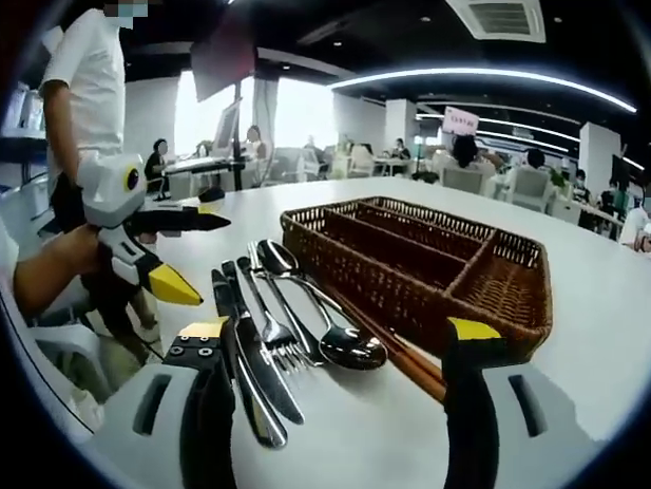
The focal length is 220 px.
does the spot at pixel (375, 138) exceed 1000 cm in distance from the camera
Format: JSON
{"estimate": false}
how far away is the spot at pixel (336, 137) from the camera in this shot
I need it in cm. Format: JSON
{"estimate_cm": 494.1}
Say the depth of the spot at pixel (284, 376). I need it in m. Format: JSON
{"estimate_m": 0.143}
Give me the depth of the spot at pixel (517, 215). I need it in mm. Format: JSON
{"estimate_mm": 576}
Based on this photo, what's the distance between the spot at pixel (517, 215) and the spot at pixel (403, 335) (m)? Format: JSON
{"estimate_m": 0.754}
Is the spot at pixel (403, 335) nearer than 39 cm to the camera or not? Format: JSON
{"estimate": true}
